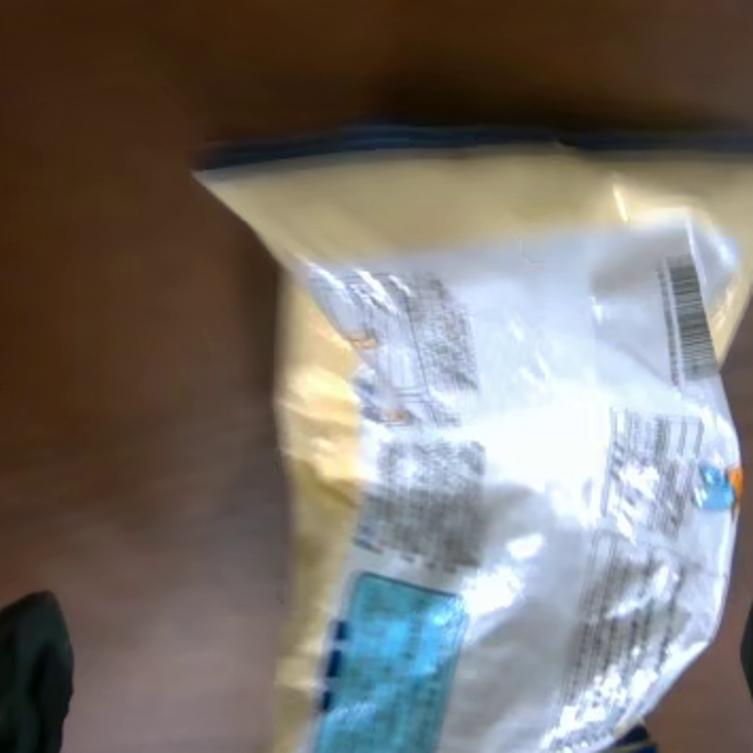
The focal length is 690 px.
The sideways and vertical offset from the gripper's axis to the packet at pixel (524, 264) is 1.0 in to the right and 1.1 in up.
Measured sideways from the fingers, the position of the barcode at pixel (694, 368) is 2.6 in to the right.
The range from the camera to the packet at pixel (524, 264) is 6.0 in.
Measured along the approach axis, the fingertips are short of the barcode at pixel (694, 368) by 2.9 in.
